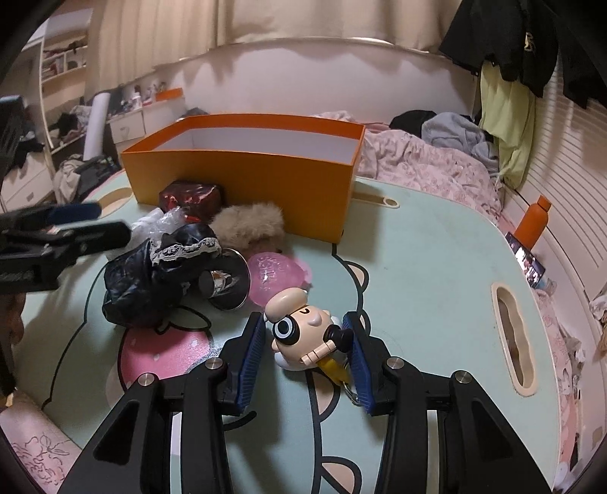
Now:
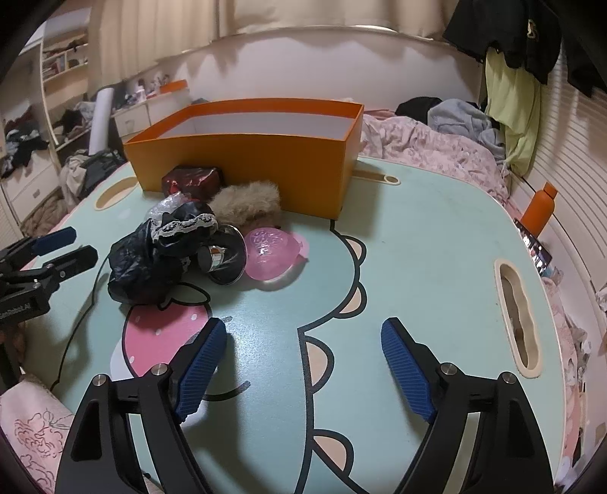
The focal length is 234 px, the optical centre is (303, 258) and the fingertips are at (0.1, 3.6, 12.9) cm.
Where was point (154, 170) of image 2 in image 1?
[150, 182]
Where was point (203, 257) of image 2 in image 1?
[204, 281]
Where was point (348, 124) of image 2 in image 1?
[353, 146]
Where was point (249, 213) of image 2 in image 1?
[253, 237]
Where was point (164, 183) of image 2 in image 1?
[162, 198]
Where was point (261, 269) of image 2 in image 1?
[265, 296]
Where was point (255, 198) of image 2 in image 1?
[259, 222]
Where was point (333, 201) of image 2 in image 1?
[336, 226]
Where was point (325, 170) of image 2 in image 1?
[329, 194]
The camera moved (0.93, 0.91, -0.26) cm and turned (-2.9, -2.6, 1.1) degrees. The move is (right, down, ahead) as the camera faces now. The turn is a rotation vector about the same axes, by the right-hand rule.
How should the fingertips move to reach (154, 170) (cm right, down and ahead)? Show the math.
Same point in image 1: (150, 182)
Lens distortion: too large to triangulate
Estimated depth ≈ 19.6 cm
Right of the camera ≈ -15.7 cm
Down from the camera ≈ -9.3 cm
Offset = (right, down, depth) - fingertips = (-15.7, -9.3, 19.6) - (0.1, 3.6, 12.9) = (-15.8, -12.9, 6.7) cm
Between the fingers? no
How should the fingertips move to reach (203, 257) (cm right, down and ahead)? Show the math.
Same point in image 1: (204, 281)
Lens distortion: too large to triangulate
Estimated depth ≈ 13.0 cm
Right of the camera ≈ -6.0 cm
Down from the camera ≈ -0.1 cm
Offset = (right, down, depth) - fingertips = (-6.0, -0.1, 13.0) - (0.1, 3.6, 12.9) = (-6.1, -3.7, 0.1) cm
Between the fingers? no
